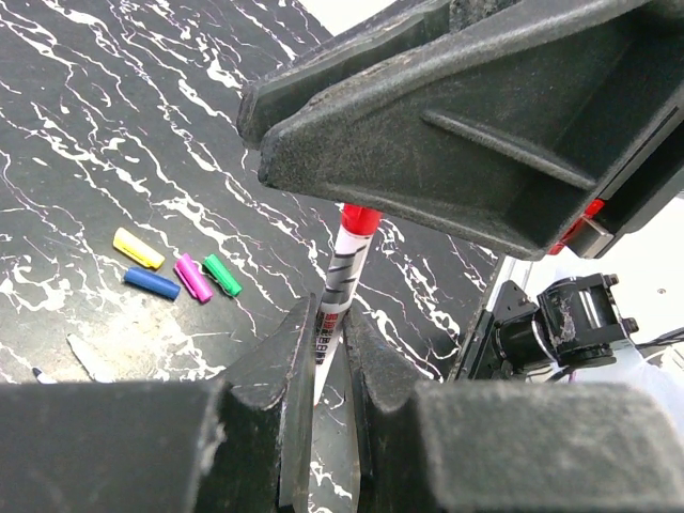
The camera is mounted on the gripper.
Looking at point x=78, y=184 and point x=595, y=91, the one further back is point x=78, y=184.
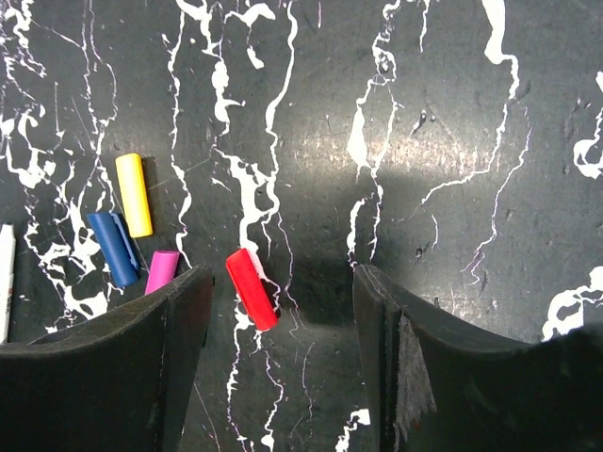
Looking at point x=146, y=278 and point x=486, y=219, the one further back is point x=146, y=278.
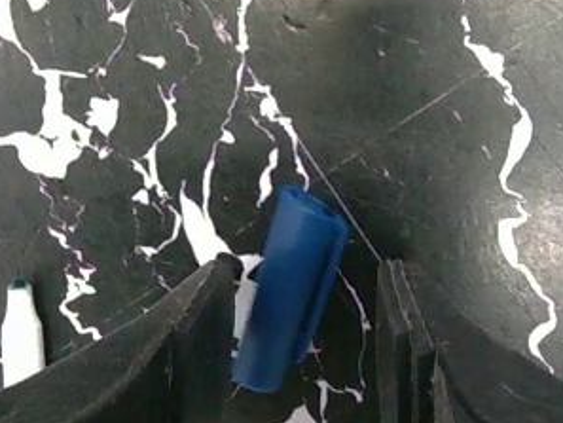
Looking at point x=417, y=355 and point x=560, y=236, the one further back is point x=560, y=236.
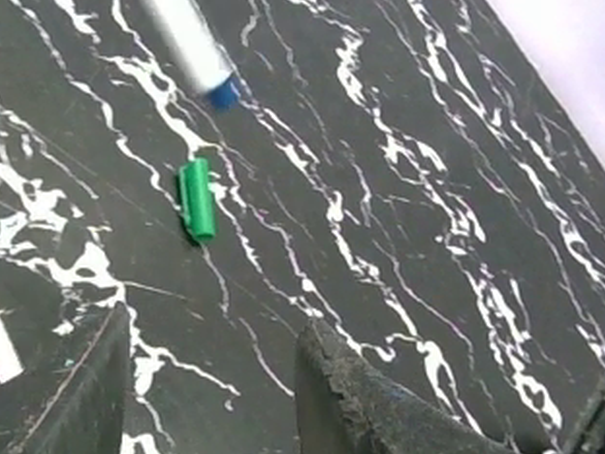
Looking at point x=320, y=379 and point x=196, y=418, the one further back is point x=196, y=418.
